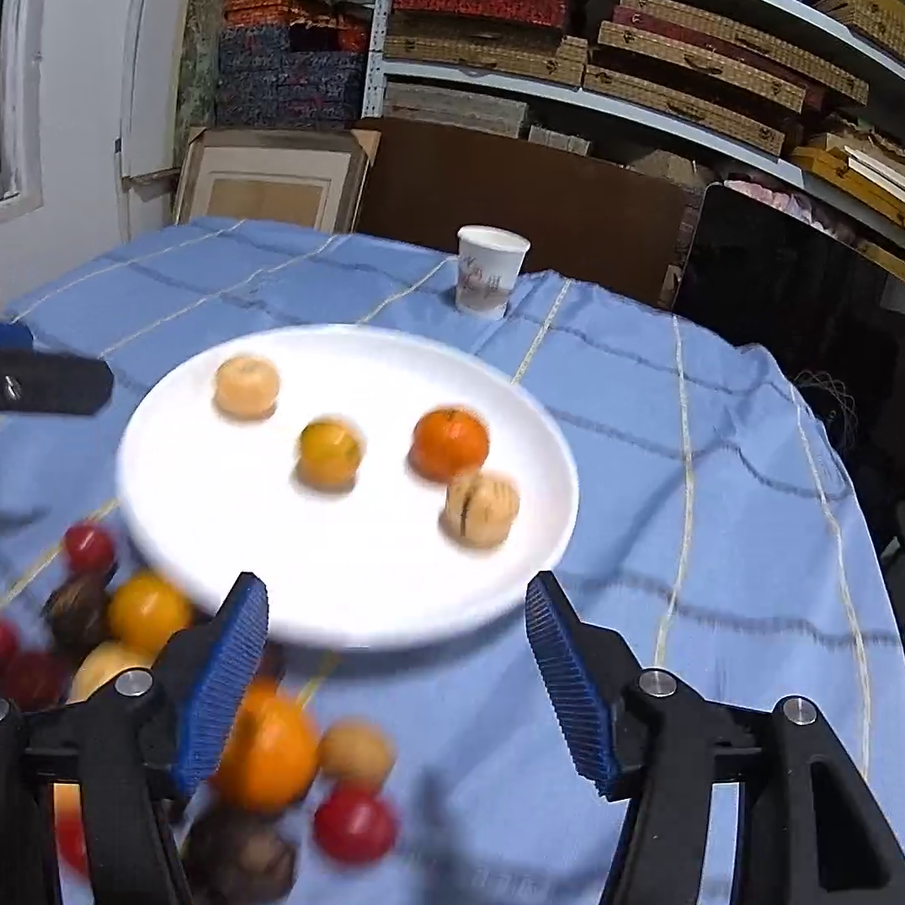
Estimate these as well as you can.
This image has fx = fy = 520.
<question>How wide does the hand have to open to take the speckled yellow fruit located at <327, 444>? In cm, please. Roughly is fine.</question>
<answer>Somewhere near 4 cm.</answer>
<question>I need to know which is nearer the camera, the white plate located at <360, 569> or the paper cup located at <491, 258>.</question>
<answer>Looks like the white plate.</answer>
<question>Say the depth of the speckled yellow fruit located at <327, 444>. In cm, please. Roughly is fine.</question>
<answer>Estimated at 28 cm.</answer>
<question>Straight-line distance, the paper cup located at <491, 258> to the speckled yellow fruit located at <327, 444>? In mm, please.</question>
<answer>Straight line: 299 mm.</answer>
